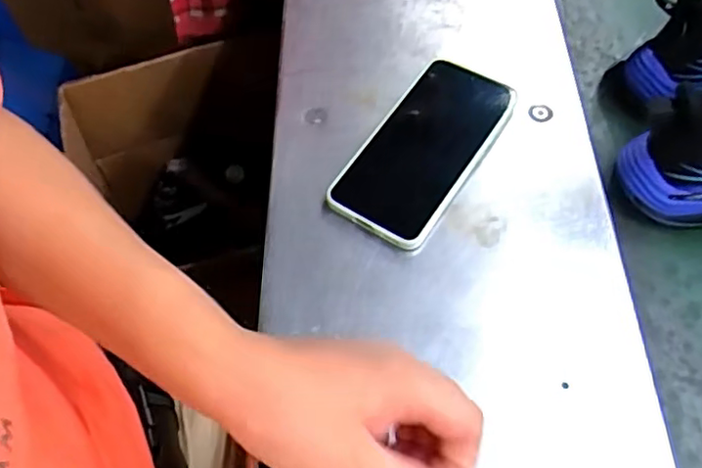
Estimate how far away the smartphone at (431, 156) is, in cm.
46.2
